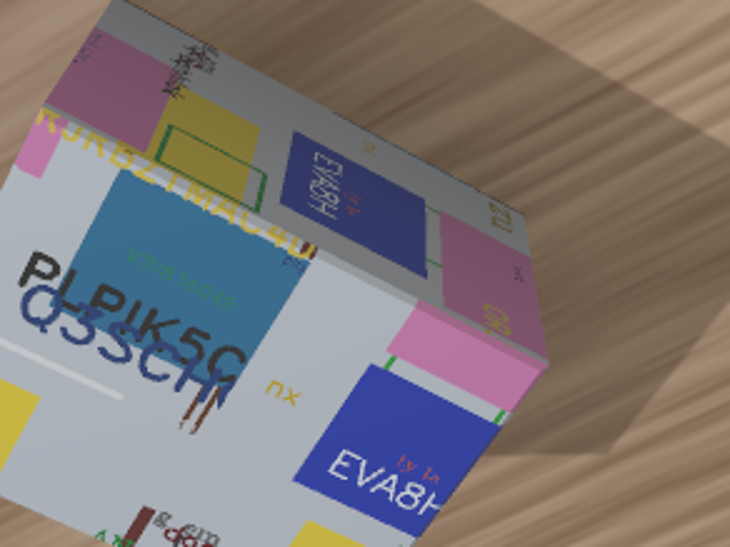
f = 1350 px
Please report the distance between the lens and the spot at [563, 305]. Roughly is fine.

About 21 centimeters

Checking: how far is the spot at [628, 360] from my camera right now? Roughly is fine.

About 21 centimeters

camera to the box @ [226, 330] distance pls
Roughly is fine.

About 16 centimeters

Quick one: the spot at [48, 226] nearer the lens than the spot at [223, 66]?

Yep

